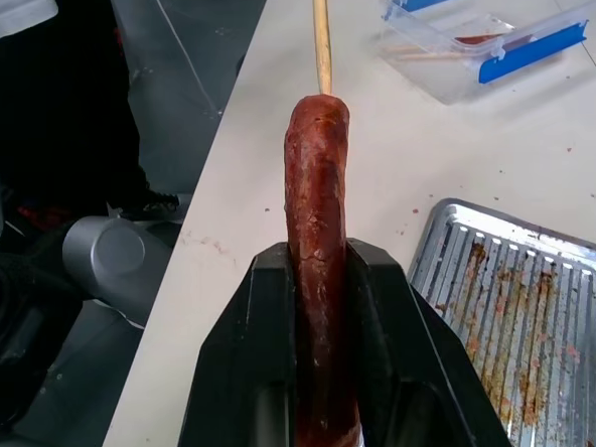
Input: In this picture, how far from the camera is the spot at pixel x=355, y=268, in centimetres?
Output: About 8cm
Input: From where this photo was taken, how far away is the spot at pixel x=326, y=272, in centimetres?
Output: About 8cm
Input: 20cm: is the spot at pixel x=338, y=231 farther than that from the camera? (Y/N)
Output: N
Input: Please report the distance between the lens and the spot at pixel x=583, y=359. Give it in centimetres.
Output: About 24cm
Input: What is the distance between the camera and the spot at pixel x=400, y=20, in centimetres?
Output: About 40cm
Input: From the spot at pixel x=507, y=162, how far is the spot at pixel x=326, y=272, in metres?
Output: About 0.32m
